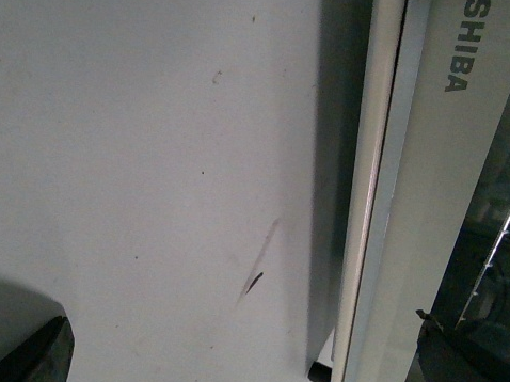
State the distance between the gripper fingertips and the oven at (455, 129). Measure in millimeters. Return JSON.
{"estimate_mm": 106}
